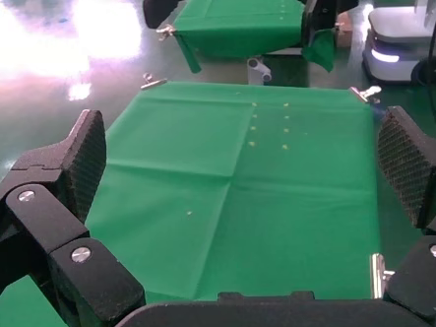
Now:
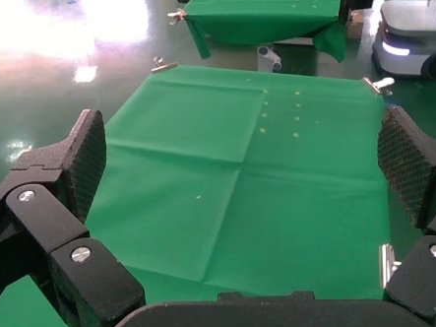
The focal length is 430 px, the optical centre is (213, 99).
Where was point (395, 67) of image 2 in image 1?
[385, 74]
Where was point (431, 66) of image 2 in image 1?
[421, 71]
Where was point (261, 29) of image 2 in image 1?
[249, 41]
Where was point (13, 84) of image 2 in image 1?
[6, 104]
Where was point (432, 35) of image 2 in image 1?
[420, 41]
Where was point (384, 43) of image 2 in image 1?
[373, 51]
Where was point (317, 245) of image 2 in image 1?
[308, 257]
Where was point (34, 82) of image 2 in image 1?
[28, 101]
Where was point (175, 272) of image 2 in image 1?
[168, 289]
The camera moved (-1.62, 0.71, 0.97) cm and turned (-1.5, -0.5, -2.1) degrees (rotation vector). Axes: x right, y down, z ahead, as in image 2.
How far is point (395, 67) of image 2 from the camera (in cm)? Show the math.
In image 1: (385, 74)
Lens distortion: small
Without the rotation = (385, 74) rotated by (1.5, 0.5, 2.1) degrees = (391, 69)
Shift in x = 391 − 395 = -4 px, too small to triangulate
Depth ≈ 213.6 cm
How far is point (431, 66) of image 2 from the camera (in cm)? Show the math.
In image 1: (421, 71)
Lens distortion: small
Without the rotation = (421, 71) rotated by (1.5, 0.5, 2.1) degrees = (427, 67)
Shift in x = 427 − 431 = -4 px, too small to triangulate
Depth ≈ 207.4 cm
